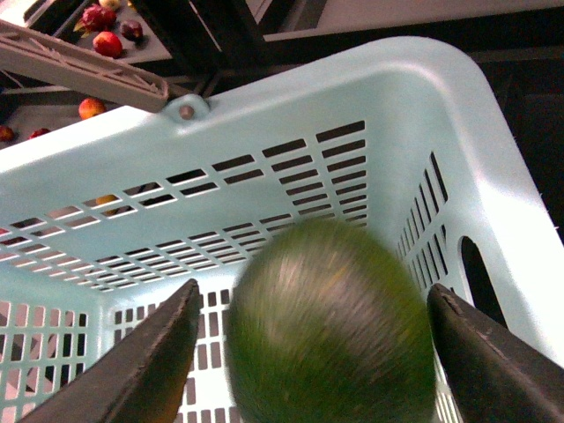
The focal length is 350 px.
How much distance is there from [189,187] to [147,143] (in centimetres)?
4.2

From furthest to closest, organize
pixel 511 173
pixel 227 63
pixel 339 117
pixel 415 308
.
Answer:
1. pixel 227 63
2. pixel 339 117
3. pixel 511 173
4. pixel 415 308

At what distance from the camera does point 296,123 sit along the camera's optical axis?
171 mm

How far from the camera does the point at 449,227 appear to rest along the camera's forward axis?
16.1cm

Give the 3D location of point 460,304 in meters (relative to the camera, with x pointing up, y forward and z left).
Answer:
(-0.022, 0.085, -0.044)

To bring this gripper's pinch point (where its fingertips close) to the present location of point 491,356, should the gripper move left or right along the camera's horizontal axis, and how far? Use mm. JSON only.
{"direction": "right", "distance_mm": 36}

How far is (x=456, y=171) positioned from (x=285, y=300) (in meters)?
0.10

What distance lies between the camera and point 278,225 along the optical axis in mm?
265

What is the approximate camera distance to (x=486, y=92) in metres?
0.14

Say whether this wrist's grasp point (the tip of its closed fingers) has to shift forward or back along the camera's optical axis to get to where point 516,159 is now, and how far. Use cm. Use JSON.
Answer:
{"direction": "forward", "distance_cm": 2.4}

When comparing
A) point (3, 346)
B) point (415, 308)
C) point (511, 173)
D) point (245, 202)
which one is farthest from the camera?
point (3, 346)

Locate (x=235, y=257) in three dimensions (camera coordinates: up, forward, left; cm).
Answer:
(-3.7, 30.9, 4.1)

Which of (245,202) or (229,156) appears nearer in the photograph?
(229,156)

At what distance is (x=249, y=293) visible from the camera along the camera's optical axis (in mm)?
96

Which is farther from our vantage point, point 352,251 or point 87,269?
point 87,269

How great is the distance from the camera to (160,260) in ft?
0.97

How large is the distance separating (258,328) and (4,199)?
0.632 ft

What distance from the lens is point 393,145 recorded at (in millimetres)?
191

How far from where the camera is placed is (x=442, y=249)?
0.18 m

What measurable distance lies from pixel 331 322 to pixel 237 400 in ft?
0.12

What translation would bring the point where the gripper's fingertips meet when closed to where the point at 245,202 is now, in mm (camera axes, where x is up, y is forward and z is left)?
(31, 131, 32)

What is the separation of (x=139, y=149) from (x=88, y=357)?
10.41 inches

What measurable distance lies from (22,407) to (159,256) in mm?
161

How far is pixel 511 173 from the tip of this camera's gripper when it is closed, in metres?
0.09

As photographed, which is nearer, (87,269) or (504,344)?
(504,344)

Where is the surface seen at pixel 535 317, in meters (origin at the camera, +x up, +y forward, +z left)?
(-0.029, 0.100, -0.073)

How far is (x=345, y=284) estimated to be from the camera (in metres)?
0.09
